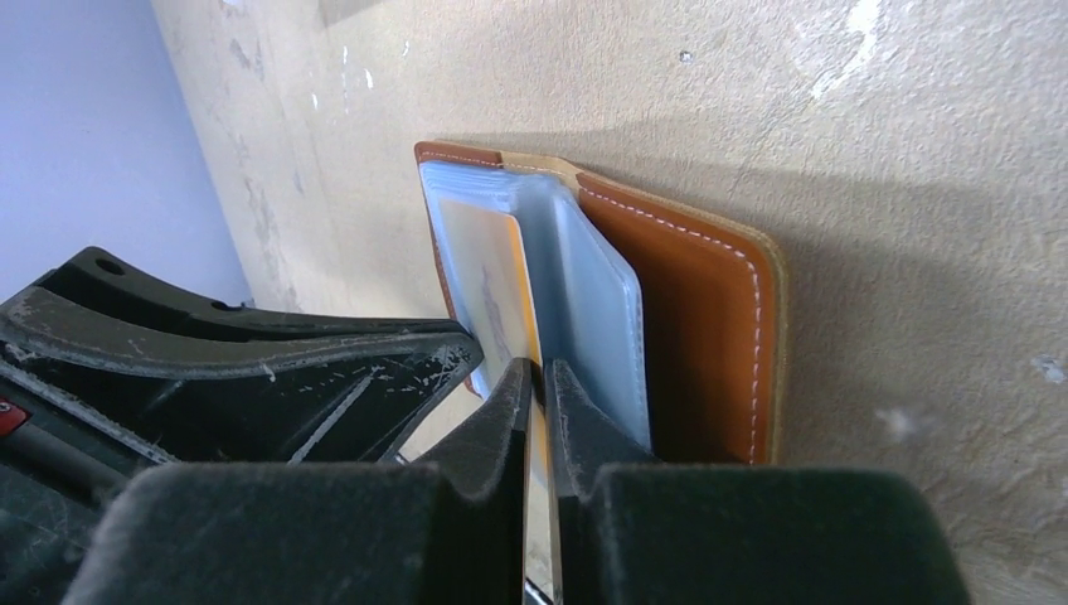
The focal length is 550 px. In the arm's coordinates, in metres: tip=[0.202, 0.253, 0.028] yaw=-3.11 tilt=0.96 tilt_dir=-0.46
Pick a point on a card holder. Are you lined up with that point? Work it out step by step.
Card holder: at (705, 261)
Spot straight below the gripper: (593, 342)
Gap right in the picture: about 0.040 m
Gap up in the picture: about 0.043 m
Picture right, in the arm's axes = (cos(yaw), sin(yaw)) = (cos(-3.11), sin(-3.11)) = (-1.000, -0.032)
Picture up, in the arm's axes = (-sin(yaw), cos(yaw)) = (0.032, -1.000)
Move = gap right * picture right + gap up * picture up = 0.040 * (-1.000, -0.032) + 0.043 * (0.032, -1.000) = (-0.039, -0.044) m
Goal = tip + move = (0.202, 0.253) + (-0.039, -0.044) = (0.163, 0.209) m
Distance to move = sqrt((-0.039)^2 + (-0.044)^2) = 0.059 m
Lined up (within 0.02 m)? 0.059 >= 0.02, so no
